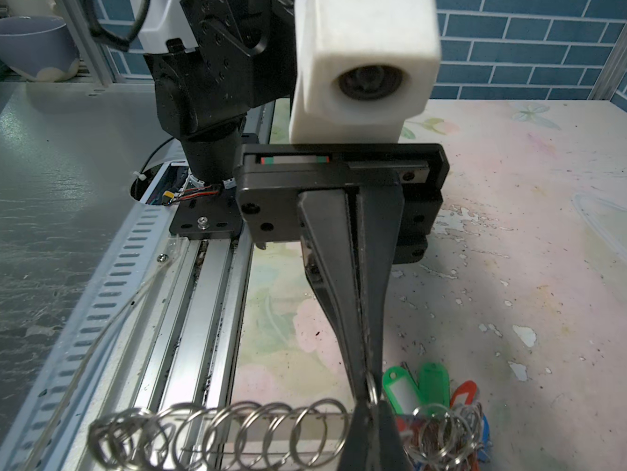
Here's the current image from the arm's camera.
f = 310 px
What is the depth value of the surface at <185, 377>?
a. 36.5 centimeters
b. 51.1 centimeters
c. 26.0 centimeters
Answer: c. 26.0 centimeters
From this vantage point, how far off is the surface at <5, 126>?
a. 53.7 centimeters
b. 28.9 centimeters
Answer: a. 53.7 centimeters
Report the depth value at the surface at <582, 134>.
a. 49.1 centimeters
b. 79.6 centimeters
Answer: a. 49.1 centimeters
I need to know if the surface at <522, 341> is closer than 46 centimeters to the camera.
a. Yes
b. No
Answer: a. Yes
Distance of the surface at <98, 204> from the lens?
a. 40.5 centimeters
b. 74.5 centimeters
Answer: a. 40.5 centimeters
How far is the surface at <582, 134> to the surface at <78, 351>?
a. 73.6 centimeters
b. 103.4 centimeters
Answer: a. 73.6 centimeters
